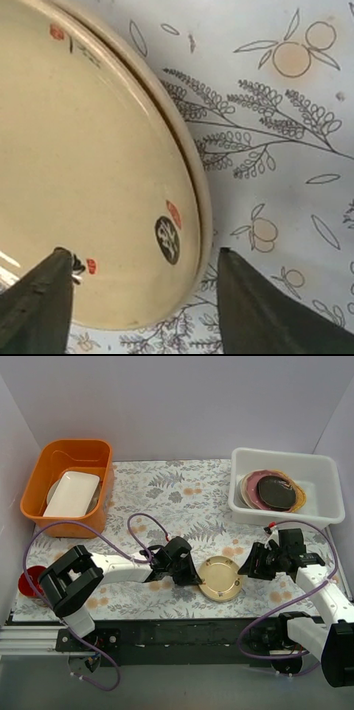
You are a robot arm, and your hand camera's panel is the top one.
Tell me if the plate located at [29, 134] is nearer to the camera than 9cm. no
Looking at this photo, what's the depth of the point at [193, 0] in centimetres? 17.0cm
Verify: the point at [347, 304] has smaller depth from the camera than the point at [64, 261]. no
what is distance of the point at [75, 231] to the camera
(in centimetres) 22.6cm
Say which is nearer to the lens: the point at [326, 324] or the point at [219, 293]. the point at [326, 324]
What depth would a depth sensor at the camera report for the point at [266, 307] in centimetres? 10.0cm
